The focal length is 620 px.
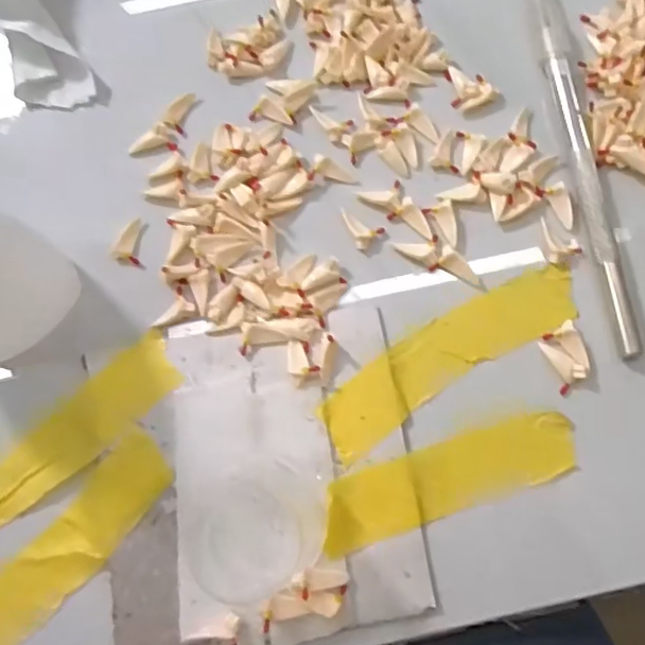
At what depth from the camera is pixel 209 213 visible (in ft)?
0.68

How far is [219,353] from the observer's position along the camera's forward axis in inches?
7.94

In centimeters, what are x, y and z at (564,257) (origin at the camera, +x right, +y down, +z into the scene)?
(8.0, -2.2, 20.3)

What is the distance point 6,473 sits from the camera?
0.662ft

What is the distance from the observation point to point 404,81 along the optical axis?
0.21m

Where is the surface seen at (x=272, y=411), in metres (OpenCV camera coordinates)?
(-0.015, 0.026, 0.195)

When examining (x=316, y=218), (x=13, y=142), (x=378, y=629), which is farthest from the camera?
(x=13, y=142)

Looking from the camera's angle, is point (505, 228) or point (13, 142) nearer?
point (505, 228)

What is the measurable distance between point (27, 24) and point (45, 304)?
10.2 cm

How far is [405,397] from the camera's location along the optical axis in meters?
0.20

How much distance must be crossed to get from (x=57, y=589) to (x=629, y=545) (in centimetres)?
16.6

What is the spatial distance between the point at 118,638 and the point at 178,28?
0.23 m

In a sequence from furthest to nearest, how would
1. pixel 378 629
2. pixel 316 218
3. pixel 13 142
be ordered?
pixel 13 142 > pixel 316 218 > pixel 378 629

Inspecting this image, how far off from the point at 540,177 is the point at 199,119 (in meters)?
0.12

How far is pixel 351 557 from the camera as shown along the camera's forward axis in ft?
0.62

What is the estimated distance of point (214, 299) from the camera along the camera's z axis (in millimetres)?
204

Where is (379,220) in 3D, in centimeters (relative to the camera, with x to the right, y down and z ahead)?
(1.9, -3.5, 20.8)

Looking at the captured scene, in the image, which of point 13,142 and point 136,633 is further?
point 13,142

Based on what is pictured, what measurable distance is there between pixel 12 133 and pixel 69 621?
183 mm

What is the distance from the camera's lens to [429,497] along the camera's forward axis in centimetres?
19.4

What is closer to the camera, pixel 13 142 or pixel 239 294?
pixel 239 294

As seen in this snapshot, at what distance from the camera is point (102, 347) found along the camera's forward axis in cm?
20.3

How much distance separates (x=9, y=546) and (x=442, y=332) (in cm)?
14.8
